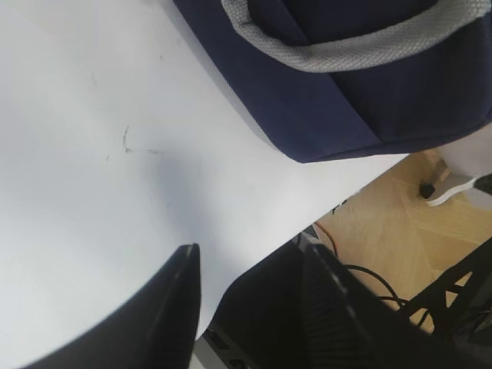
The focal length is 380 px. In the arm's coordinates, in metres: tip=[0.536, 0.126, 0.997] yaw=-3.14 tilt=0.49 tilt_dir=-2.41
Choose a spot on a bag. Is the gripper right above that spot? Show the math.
Bag: pixel (370, 99)
Spot straight below the gripper: (156, 195)
Error right in the image: about 0.092 m
Error up in the image: about 0.067 m
Image right, in the arm's axes = (cos(yaw), sin(yaw)) = (cos(-3.14), sin(-3.14)) = (-1.000, -0.002)
Image up, in the arm's axes = (-sin(yaw), cos(yaw)) = (0.002, -1.000)
Move = error right * image right + error up * image up = 0.092 * (-1.000, -0.002) + 0.067 * (0.002, -1.000) = (-0.092, -0.067) m
New position = tip + move = (0.536, 0.126) + (-0.092, -0.067) = (0.444, 0.059) m
Distance to move = sqrt((-0.092)^2 + (-0.067)^2) = 0.114 m
Lined up (within 0.02 m)? 0.114 >= 0.02, so no
